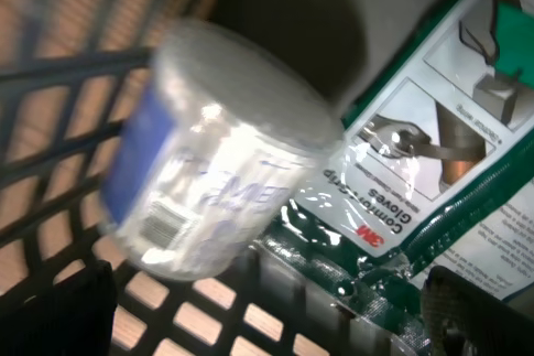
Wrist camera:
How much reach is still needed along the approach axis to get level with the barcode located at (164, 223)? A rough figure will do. 4 centimetres from the fingertips.
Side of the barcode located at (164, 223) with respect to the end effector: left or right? Going by the photo, left.
